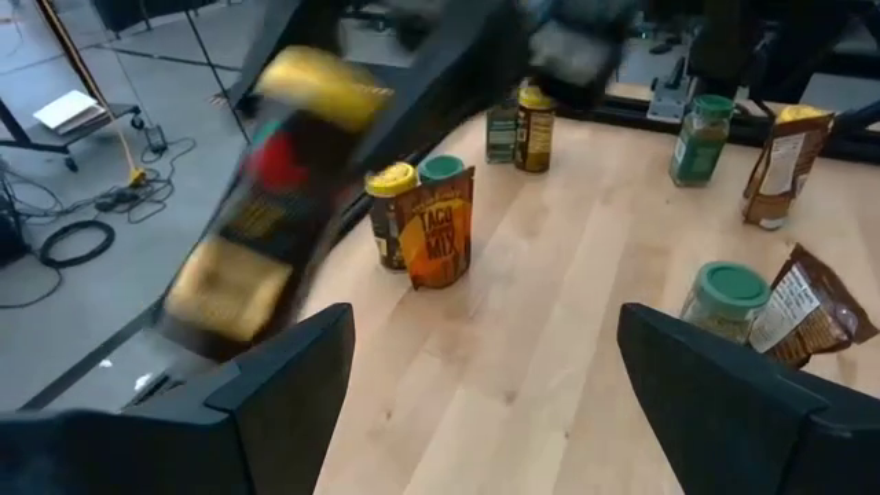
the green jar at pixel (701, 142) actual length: 4 inches
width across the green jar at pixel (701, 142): 2 inches
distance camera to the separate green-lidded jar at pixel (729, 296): 11 inches
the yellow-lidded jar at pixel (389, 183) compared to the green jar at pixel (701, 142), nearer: the yellow-lidded jar
